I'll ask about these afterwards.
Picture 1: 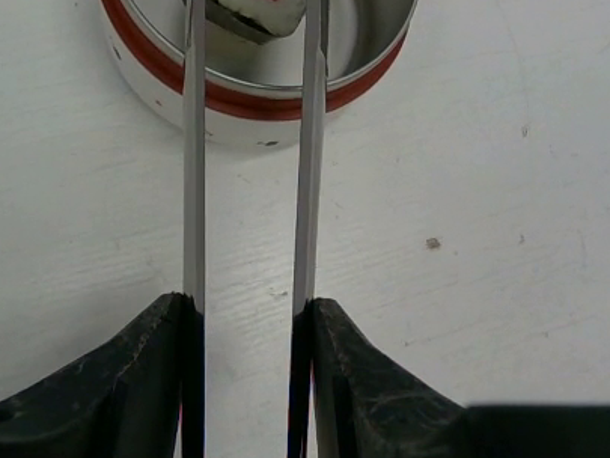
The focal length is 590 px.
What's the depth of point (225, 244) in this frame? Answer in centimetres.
around 23 cm
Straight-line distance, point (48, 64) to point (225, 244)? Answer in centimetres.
around 10 cm
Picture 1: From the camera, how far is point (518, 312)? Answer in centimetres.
around 26 cm
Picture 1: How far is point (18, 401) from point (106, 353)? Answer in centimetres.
around 2 cm
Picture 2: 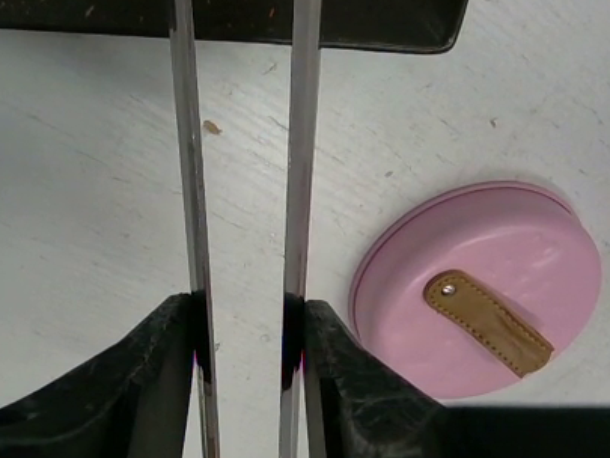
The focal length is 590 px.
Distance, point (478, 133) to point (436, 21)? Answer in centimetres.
around 7 cm
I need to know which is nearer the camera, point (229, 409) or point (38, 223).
point (38, 223)
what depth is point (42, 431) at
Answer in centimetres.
around 7 cm
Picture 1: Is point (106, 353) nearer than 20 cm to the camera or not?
yes
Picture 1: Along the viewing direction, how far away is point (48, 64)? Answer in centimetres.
around 23 cm
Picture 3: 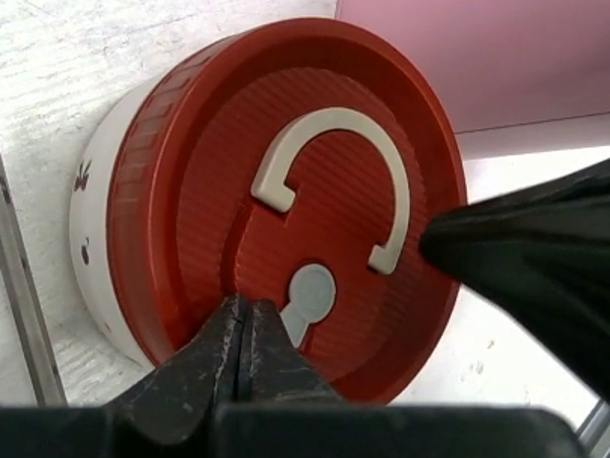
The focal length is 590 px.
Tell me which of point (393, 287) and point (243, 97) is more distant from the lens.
point (393, 287)
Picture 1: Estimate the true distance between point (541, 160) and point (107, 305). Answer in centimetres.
around 20 cm
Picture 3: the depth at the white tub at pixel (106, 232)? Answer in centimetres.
around 15 cm
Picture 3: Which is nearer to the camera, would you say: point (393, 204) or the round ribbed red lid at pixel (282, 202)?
the round ribbed red lid at pixel (282, 202)
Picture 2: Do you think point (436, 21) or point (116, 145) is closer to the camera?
point (436, 21)
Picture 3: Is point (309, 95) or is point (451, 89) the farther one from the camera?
point (451, 89)
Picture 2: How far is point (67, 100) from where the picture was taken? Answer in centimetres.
around 19 cm
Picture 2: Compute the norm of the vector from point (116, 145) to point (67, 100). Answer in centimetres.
around 2 cm
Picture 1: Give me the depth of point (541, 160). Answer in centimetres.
around 28 cm
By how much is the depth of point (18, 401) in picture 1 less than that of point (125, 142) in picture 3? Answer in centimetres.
7 cm
